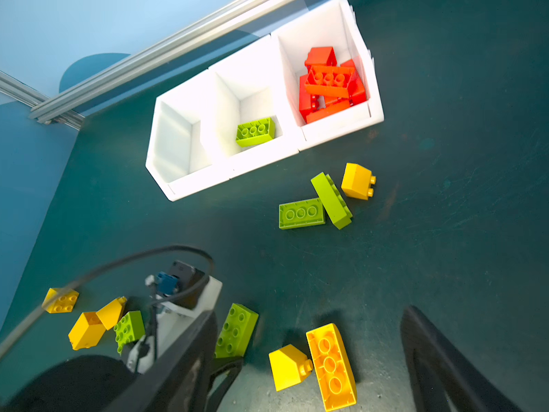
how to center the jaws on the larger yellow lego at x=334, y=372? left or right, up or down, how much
Roughly 31 millimeters right and 165 millimeters down.

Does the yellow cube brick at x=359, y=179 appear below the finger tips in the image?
No.

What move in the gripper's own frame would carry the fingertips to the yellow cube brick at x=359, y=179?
Move 70 millimeters right, 22 millimeters down and 207 millimeters forward.

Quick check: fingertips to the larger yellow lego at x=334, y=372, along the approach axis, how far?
74 millimeters or so.

